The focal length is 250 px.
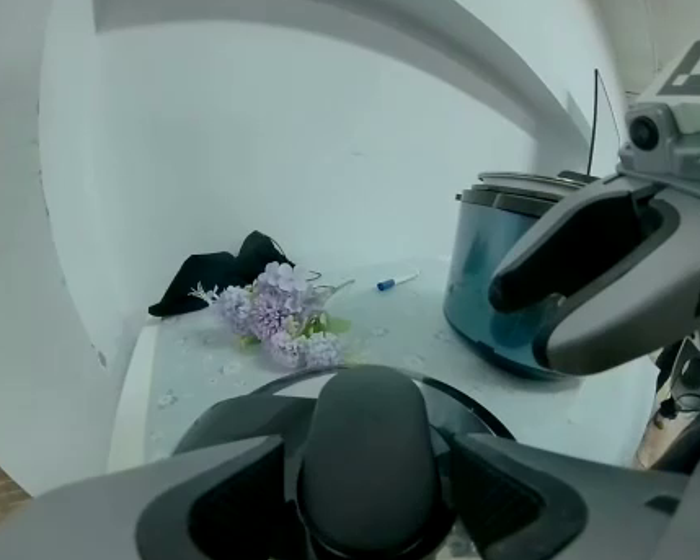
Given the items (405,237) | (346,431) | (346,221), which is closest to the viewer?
(346,431)

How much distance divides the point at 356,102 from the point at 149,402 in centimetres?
70.5

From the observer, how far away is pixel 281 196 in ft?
1.785

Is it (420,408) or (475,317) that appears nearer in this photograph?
(420,408)

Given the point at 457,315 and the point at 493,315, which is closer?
the point at 493,315

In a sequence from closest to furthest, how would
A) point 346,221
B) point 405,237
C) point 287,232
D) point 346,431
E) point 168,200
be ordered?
point 346,431
point 168,200
point 287,232
point 346,221
point 405,237

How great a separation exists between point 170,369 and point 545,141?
181.4 centimetres

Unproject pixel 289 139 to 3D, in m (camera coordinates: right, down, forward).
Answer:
(-0.134, -0.311, 0.514)

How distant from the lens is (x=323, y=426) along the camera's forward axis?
0.090 m

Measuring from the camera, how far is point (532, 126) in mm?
987

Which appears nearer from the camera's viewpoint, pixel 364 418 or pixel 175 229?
pixel 364 418

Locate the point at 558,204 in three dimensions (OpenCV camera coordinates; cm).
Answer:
(11.2, -4.5, 10.8)

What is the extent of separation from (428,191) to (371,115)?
29.8cm

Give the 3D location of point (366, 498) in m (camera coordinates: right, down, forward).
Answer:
(0.004, 0.075, 0.065)

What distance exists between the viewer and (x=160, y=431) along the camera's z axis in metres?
0.168

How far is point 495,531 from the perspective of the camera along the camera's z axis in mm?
50

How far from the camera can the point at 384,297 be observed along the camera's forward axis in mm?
442

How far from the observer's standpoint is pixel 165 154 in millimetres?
396

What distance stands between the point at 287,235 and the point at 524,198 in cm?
49.2

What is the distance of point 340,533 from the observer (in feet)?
0.181

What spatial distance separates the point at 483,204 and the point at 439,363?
0.596 ft

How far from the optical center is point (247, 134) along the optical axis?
46.7 cm

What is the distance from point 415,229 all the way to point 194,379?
71.6 centimetres
